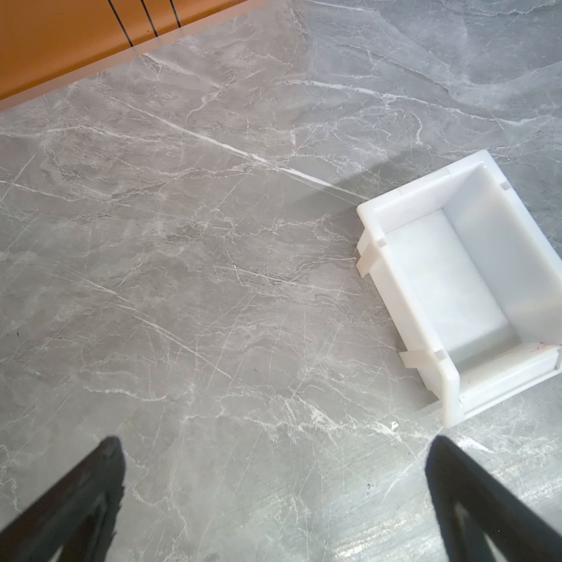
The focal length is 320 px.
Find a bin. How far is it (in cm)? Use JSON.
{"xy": [485, 228], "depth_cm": 28.7}
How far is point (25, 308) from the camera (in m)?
0.339
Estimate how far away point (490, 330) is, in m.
0.300
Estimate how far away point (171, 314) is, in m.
0.326
